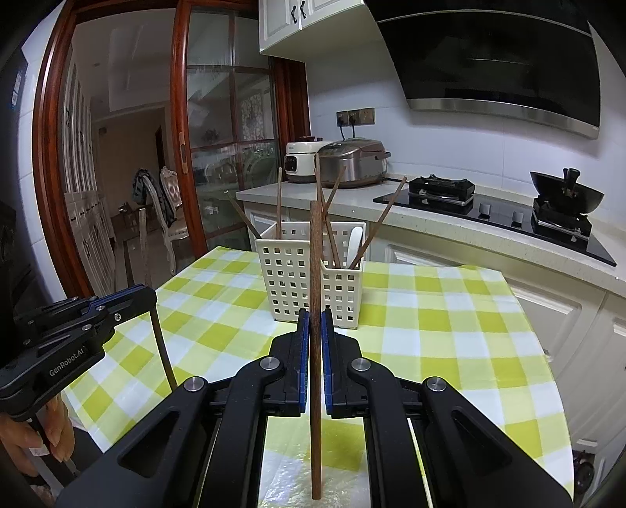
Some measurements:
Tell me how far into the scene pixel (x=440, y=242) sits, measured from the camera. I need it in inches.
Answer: Roughly 22.1 inches.
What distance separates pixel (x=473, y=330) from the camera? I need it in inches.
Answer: Roughly 12.7 inches.
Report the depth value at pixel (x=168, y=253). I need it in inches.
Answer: Roughly 84.4 inches.
